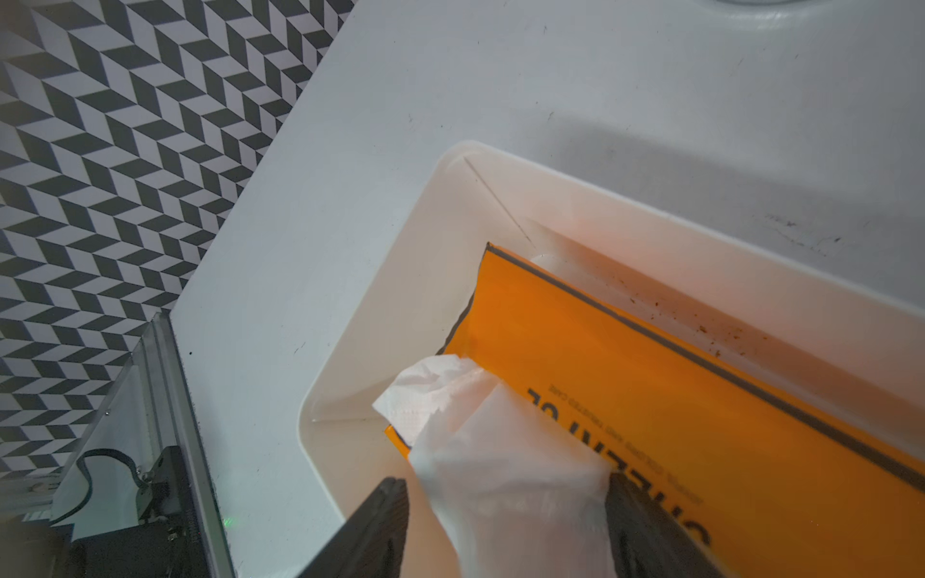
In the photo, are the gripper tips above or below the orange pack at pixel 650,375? below
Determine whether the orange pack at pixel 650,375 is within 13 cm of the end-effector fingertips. yep
